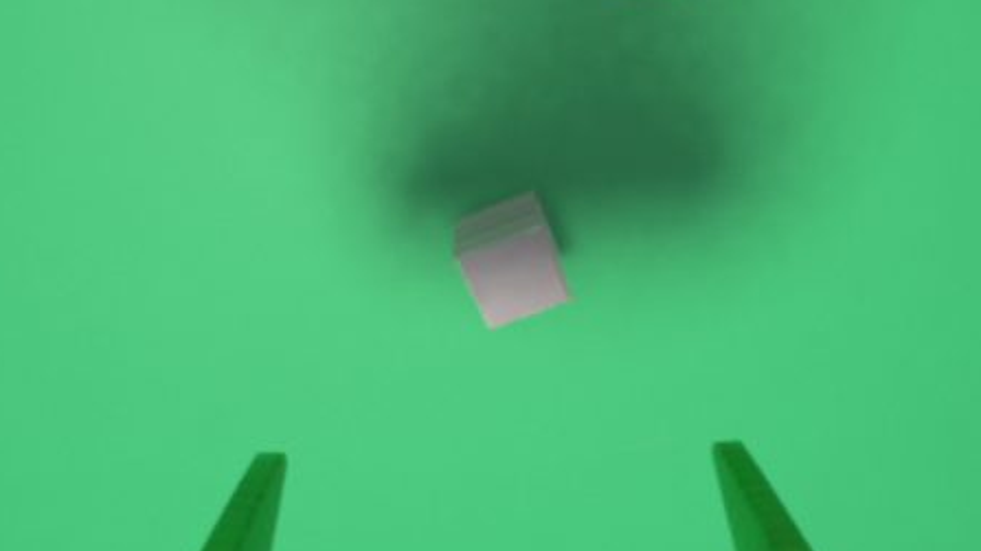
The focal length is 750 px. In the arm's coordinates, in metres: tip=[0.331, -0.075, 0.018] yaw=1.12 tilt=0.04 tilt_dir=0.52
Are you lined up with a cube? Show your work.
Cube: pixel (510, 260)
Where the gripper would land: (485, 261)
Gap right in the image ≈ 0.009 m
Gap up in the image ≈ 0.000 m
Image right, in the arm's axes = (cos(yaw), sin(yaw)) = (cos(1.12), sin(1.12)) = (0.436, 0.900)
Image up, in the arm's axes = (-sin(yaw), cos(yaw)) = (-0.900, 0.436)
Move = gap right × image right + gap up × image up = 0.009 × (0.436, 0.900) + 0.000 × (-0.900, 0.436) = (0.004, 0.008) m
Target = tip + move = (0.331, -0.075) + (0.004, 0.008) = (0.335, -0.067) m
Distance to move = √(0.004² + 0.008²) = 0.009 m
Lined up (within 0.02 m)? 0.009 < 0.02, so yes
